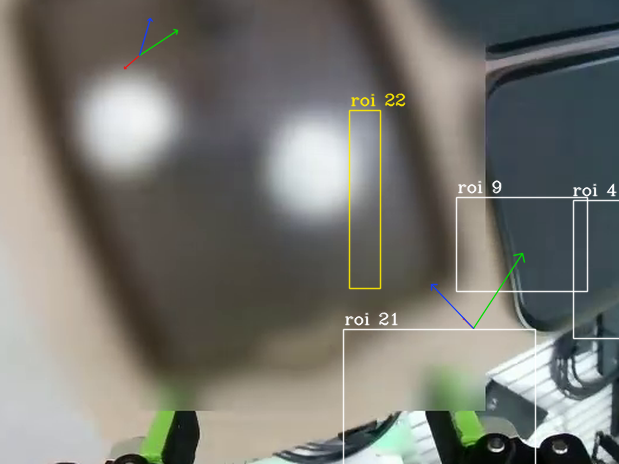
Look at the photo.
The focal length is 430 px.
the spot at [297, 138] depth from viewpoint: 0.332 m
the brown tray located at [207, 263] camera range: 0.343 m
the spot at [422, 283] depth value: 0.368 m
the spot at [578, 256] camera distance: 0.386 m
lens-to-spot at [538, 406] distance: 0.593 m
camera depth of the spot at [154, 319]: 0.347 m
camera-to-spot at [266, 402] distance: 0.373 m
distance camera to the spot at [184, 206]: 0.332 m
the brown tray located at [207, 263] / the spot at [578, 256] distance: 0.368 m
